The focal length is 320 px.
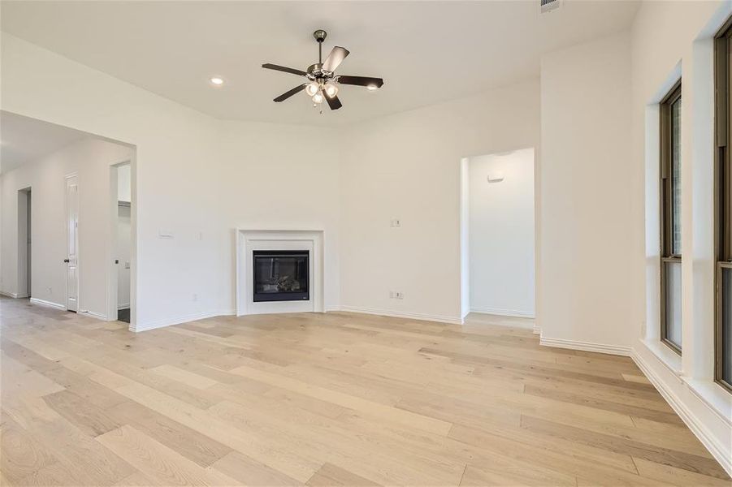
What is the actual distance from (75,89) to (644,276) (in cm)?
602

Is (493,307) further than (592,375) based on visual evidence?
Yes

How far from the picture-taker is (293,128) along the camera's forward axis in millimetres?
5457

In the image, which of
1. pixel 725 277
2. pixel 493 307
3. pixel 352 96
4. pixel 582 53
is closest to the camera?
pixel 725 277

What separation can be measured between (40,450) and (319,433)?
154 cm

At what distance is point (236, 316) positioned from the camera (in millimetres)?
5090

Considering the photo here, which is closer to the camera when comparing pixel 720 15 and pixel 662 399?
pixel 720 15

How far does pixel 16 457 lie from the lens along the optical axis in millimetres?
1716

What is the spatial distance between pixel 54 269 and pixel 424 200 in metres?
6.94

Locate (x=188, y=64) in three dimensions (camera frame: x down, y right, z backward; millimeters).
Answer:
(-2032, -2019, -3625)

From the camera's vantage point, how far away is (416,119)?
4.88m

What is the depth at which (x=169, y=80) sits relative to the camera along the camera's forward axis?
399 cm

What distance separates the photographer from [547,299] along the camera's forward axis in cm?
346

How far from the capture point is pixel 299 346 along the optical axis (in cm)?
353

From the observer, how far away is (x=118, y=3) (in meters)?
2.69

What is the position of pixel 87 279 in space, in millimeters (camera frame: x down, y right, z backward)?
(591, -4555, -5223)

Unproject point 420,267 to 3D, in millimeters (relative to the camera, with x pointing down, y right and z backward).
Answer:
(365, 828, -4859)

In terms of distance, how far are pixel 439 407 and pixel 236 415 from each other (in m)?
1.37

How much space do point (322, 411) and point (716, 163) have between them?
9.26 ft

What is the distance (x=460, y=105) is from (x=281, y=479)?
182 inches

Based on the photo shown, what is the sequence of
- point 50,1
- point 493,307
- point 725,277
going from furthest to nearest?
point 493,307, point 50,1, point 725,277

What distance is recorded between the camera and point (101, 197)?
5051mm

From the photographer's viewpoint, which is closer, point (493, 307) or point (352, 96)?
point (352, 96)
